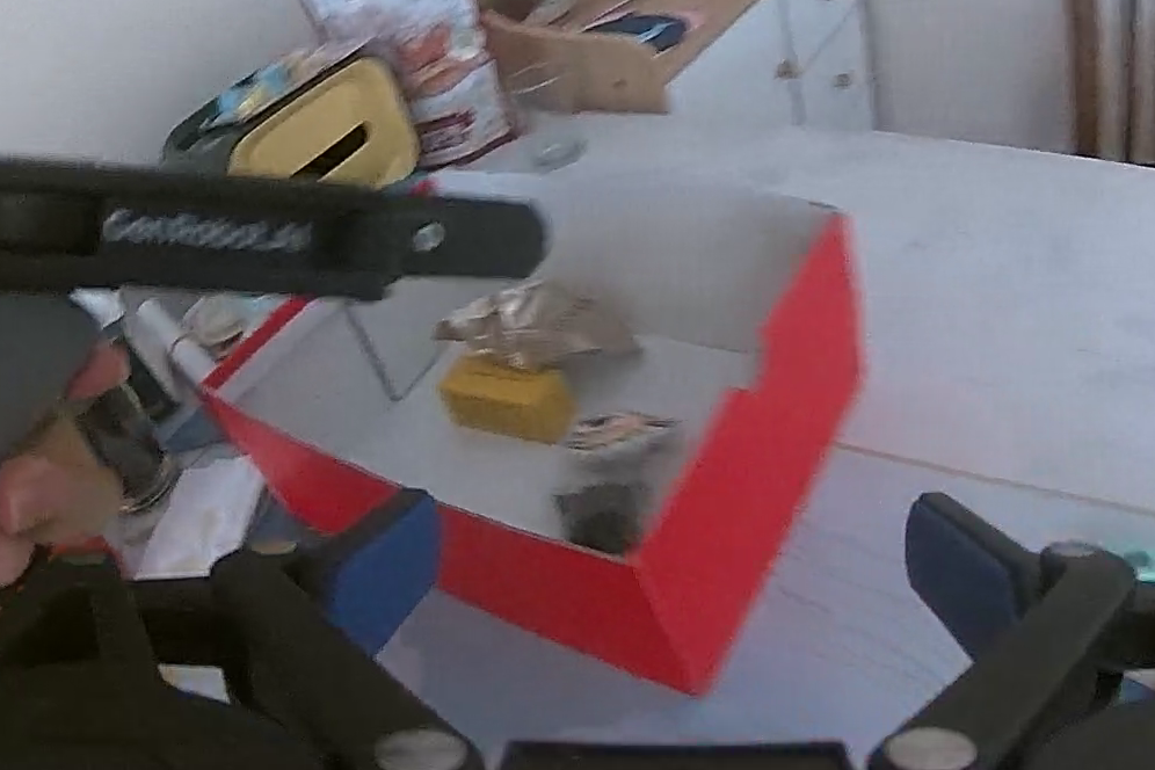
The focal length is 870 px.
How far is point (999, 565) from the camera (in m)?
0.100
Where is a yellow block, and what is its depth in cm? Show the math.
Location: (520, 404)
Opposite edges: (440, 385), (574, 412)
Size in pixels = sqrt((574 - 440)^2 + (412 - 385)^2) = 137 px
Real size: about 8.0 cm
Distance = focal length * real size / size in pixels = 870 * 8.0 / 137 = 50.8 cm
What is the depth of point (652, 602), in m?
0.289
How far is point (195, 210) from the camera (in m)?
0.122
